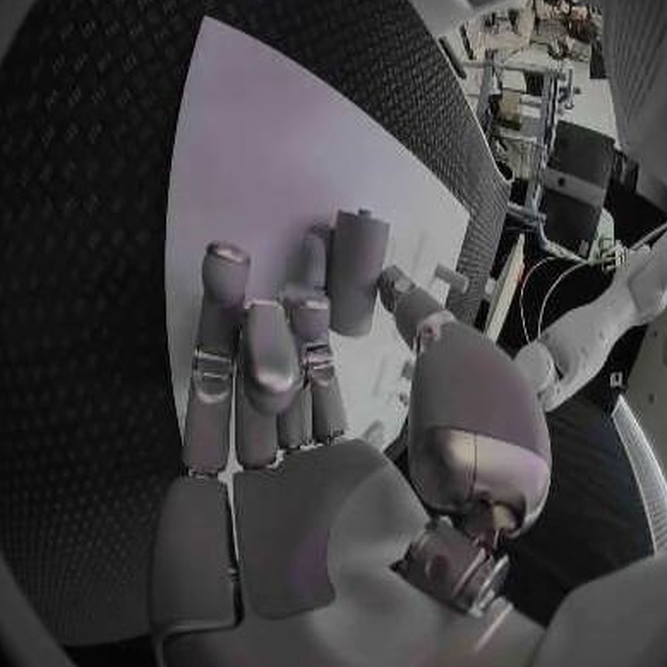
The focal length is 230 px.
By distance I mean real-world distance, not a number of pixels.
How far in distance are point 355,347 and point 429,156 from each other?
0.175 meters

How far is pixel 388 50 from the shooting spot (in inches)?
4.52

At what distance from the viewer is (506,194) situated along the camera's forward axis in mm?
475

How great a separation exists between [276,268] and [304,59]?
10.0cm

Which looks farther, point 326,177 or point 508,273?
point 508,273

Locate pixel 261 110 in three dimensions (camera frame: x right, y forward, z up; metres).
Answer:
(-0.038, 0.090, 0.088)

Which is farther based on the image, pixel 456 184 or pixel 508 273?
pixel 508 273

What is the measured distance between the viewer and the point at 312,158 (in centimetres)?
11.9

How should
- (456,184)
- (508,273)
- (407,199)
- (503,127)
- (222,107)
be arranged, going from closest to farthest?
(222,107), (407,199), (456,184), (503,127), (508,273)

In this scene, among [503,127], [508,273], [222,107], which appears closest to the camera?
[222,107]

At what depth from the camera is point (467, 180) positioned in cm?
27.4

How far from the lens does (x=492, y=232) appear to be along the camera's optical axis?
1.549 feet

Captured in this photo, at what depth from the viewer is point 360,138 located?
5.24 inches

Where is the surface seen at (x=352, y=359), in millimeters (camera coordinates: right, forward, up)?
(19, 226, -20)

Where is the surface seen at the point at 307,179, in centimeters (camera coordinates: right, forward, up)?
(-1.6, 12.3, 7.2)

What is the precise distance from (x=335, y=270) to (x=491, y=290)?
1.311m

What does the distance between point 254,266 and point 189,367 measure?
0.061 m

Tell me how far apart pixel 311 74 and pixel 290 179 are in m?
0.052

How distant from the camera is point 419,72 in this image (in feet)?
0.462

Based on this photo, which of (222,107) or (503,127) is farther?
(503,127)

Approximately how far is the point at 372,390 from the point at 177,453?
8.66 inches

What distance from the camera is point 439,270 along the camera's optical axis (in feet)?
0.866

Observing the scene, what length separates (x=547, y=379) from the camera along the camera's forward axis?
0.979 ft
